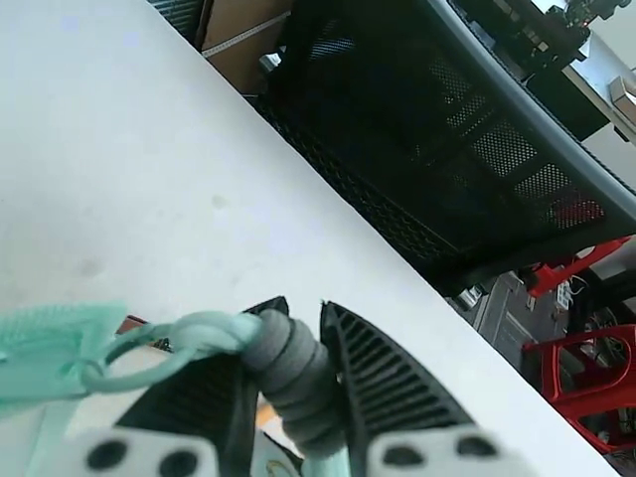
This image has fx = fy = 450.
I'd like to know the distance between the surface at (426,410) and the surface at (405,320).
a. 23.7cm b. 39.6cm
b
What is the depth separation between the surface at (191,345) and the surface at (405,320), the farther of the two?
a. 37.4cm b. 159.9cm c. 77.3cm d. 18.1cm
a
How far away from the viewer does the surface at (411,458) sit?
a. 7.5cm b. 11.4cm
a
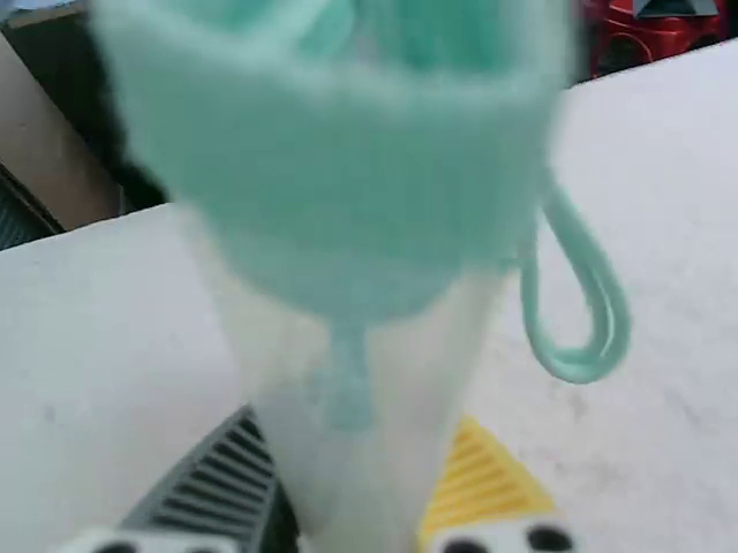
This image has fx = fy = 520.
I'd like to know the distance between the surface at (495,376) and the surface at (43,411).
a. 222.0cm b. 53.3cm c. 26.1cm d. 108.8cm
c
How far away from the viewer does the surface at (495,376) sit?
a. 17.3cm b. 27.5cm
b
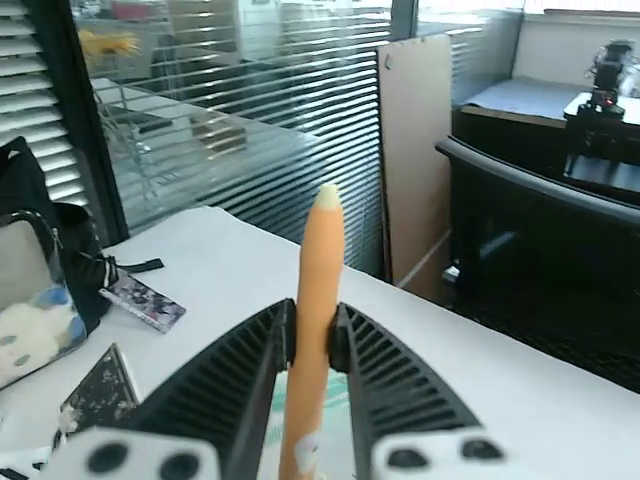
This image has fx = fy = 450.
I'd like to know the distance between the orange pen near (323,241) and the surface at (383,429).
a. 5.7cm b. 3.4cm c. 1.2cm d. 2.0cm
a
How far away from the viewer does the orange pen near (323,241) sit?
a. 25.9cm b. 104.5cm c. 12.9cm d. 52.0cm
c
